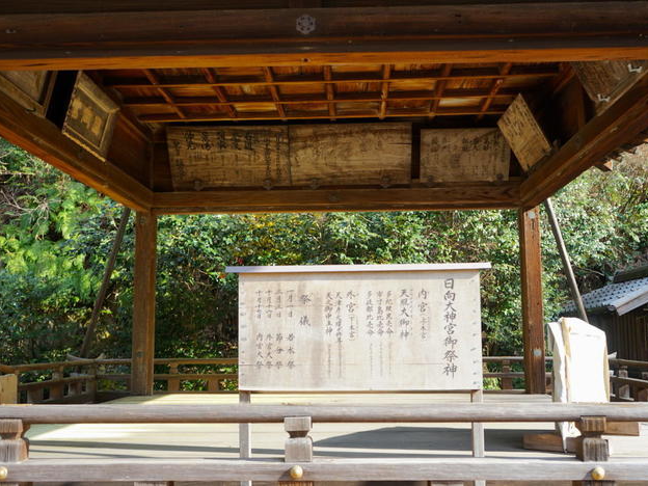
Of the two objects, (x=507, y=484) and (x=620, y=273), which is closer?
(x=507, y=484)

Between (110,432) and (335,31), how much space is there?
439cm

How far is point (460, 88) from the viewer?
700 centimetres

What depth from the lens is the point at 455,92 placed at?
7035 mm

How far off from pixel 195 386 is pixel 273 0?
34.7 ft

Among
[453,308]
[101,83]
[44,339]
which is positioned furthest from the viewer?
[44,339]

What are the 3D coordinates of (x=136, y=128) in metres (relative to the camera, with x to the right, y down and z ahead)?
(-2.48, -1.52, 8.04)

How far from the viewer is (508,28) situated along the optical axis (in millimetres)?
3415

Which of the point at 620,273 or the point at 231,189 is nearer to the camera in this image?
the point at 231,189

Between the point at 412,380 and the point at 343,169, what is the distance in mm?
4658

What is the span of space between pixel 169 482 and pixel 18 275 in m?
10.8

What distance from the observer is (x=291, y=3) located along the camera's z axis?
3.54 m

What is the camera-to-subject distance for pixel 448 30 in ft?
11.2

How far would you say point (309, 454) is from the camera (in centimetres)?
347

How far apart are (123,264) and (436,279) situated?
965 centimetres

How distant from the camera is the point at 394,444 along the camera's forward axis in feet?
16.7

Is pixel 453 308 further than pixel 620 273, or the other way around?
pixel 620 273

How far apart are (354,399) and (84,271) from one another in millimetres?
7140

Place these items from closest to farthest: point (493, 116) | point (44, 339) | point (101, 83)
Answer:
1. point (101, 83)
2. point (493, 116)
3. point (44, 339)

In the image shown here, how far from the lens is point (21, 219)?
47.1 feet

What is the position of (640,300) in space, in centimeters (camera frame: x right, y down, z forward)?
(622, 113, 1191)

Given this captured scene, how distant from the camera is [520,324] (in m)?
13.7

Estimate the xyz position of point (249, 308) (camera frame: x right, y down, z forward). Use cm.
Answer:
(-53, 47, 430)
